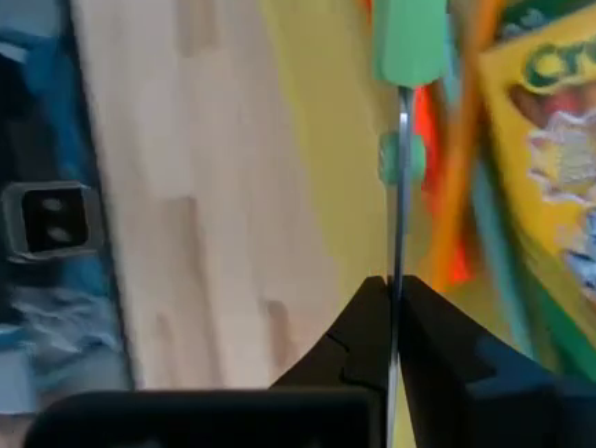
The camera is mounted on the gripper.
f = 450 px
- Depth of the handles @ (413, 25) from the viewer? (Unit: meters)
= 0.08
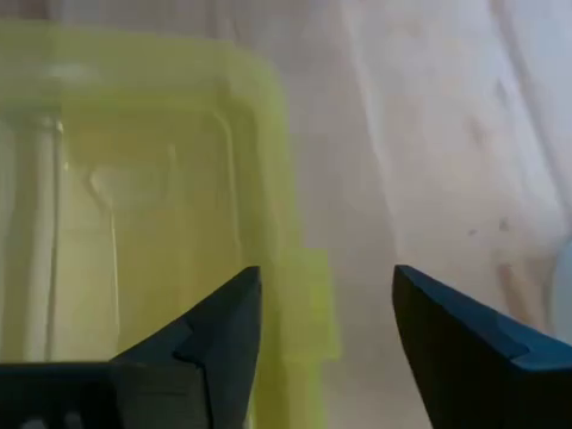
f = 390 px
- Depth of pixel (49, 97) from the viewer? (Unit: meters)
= 0.17
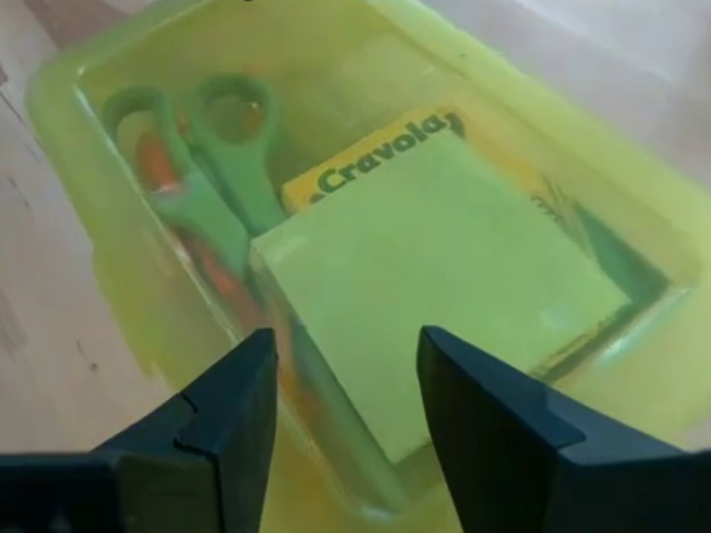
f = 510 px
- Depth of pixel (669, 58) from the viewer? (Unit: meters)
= 0.23
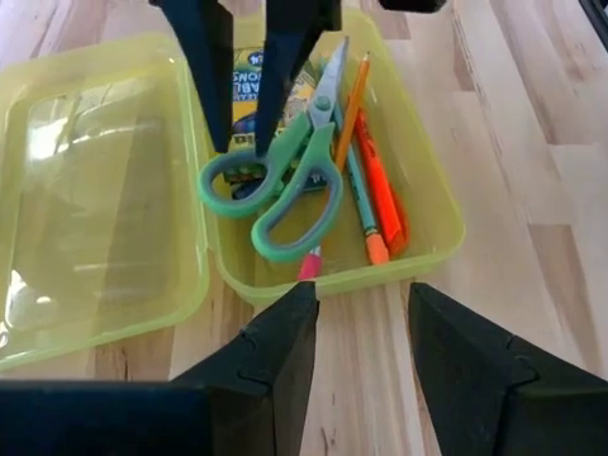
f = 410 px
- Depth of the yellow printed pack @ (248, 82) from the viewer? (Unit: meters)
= 0.28
